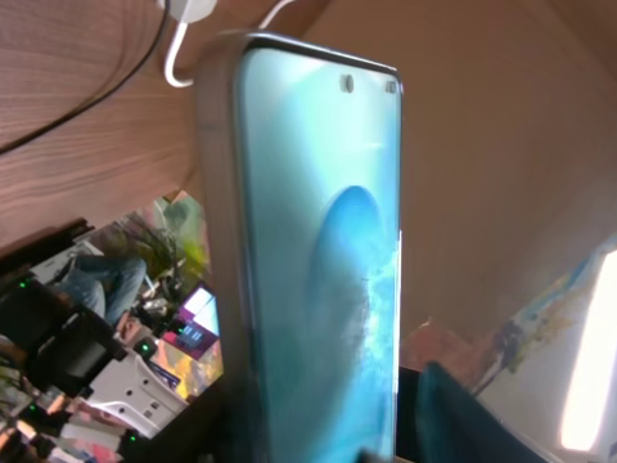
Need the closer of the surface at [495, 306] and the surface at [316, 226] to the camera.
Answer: The surface at [316, 226].
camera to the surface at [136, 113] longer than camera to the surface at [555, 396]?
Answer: Nope.
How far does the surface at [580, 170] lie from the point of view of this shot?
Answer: 84.0 cm.
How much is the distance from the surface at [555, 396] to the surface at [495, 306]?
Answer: 138.0 cm.
